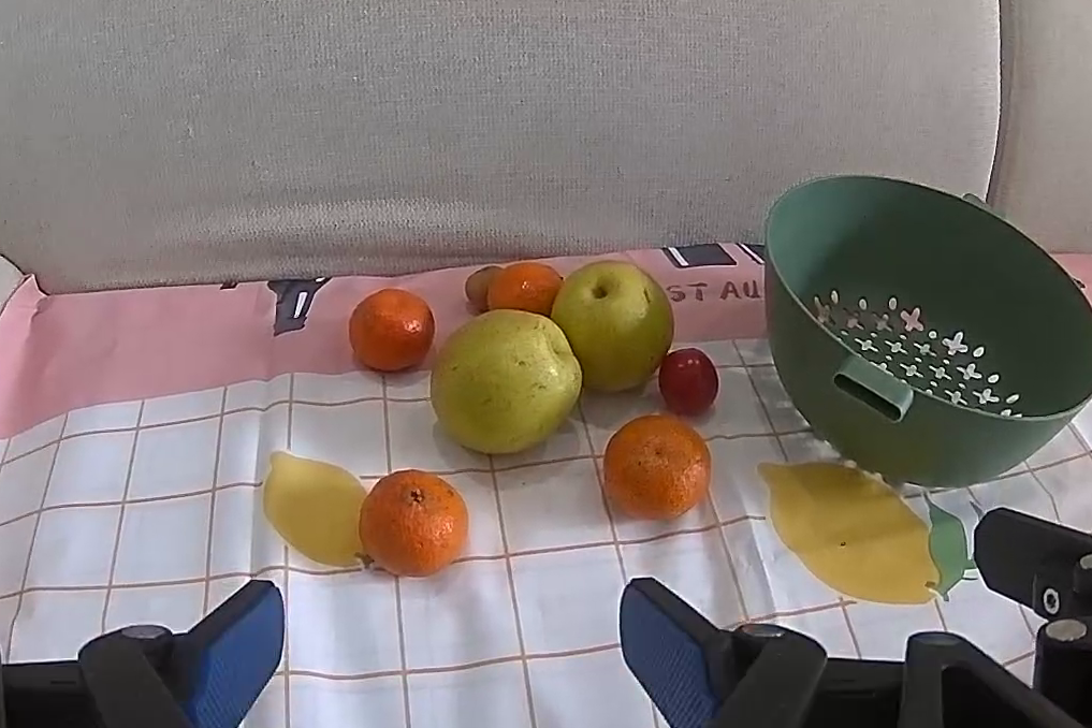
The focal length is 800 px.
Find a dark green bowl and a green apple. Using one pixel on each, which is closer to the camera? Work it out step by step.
Dark green bowl: at (937, 344), depth ≈ 41.8 cm
Green apple: at (609, 310), depth ≈ 35.8 cm
Comparison: 35.8 < 41.8
Answer: green apple
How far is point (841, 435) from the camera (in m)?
0.33
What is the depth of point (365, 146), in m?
0.48
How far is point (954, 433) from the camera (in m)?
0.29
